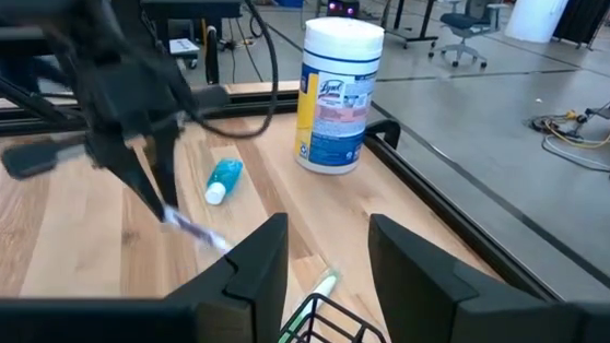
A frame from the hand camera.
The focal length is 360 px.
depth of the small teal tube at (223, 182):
19 in
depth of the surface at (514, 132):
115 in
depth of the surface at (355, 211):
19 in
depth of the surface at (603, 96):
150 in
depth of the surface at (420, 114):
120 in
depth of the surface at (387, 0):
209 in
